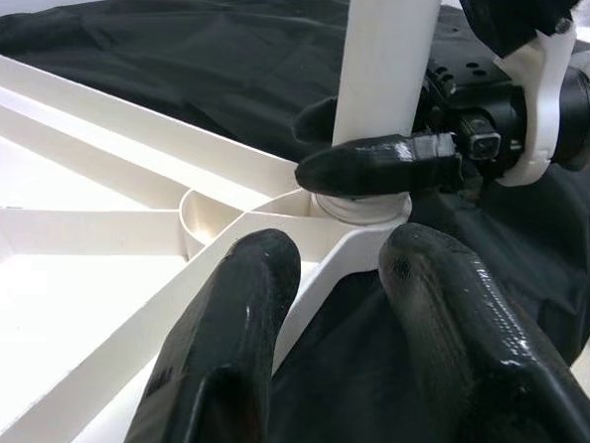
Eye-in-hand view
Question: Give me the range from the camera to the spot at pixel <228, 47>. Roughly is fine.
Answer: 40 cm

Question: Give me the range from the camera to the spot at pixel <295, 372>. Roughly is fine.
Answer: 16 cm

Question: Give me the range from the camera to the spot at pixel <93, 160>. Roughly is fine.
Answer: 24 cm

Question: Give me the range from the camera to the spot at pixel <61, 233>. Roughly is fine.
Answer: 20 cm

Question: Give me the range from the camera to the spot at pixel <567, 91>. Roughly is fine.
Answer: 18 cm

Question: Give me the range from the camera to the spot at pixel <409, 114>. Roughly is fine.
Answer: 16 cm

